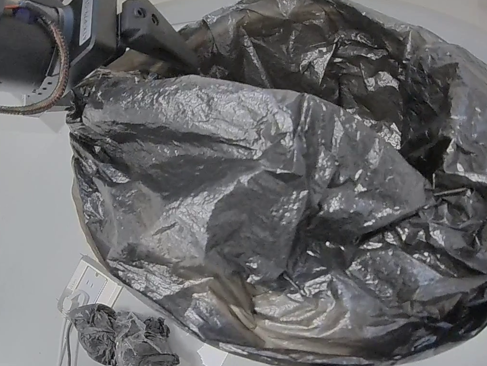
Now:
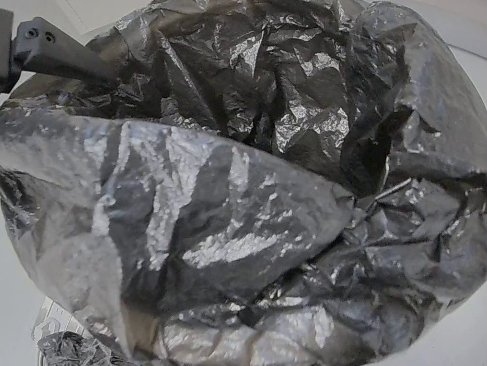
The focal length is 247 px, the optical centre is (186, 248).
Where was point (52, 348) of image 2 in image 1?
[84, 319]
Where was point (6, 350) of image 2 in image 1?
[29, 319]
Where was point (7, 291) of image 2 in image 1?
[35, 261]
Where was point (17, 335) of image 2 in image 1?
[42, 305]
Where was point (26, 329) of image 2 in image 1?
[53, 300]
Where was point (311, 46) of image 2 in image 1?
[376, 64]
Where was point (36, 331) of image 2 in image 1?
[64, 302]
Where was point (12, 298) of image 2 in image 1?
[39, 269]
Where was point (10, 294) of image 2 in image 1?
[37, 264]
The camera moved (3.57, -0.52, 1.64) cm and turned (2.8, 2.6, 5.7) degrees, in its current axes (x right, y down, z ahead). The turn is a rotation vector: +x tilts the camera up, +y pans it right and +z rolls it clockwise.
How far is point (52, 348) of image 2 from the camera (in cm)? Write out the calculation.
Match in image 1: (84, 319)
Lens distortion: too large to triangulate
Estimated depth ≈ 28.8 cm
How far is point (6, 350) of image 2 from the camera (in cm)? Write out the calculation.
Match in image 1: (29, 319)
Lens distortion: too large to triangulate
Estimated depth ≈ 40.9 cm
